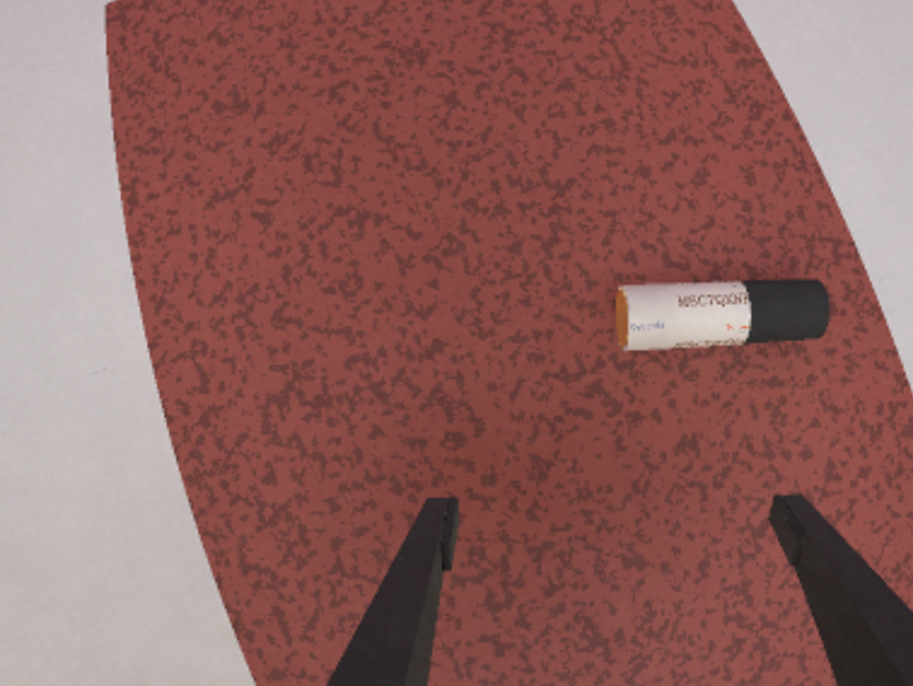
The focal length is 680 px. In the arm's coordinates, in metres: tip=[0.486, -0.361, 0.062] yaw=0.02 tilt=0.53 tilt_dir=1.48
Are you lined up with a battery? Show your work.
Battery: at (720, 312)
Going straight down, the gripper lands at: (575, 488)
Offset right in the picture ≈ 0.043 m
Offset up in the picture ≈ 0.055 m
Picture right, in the arm's axes = (cos(yaw), sin(yaw)) = (cos(0.02), sin(0.02)) = (1.000, 0.020)
Picture up, in the arm's axes = (-sin(yaw), cos(yaw)) = (-0.020, 1.000)
Move = offset right × picture right + offset up × picture up = 0.043 × (1.000, 0.020) + 0.055 × (-0.020, 1.000) = (0.042, 0.056) m
Goal = tip + move = (0.486, -0.361) + (0.042, 0.056) = (0.528, -0.305) m
Distance to move = √(0.042² + 0.056²) = 0.070 m
Lined up (within 0.02 m)? 0.070 ≥ 0.02, so no
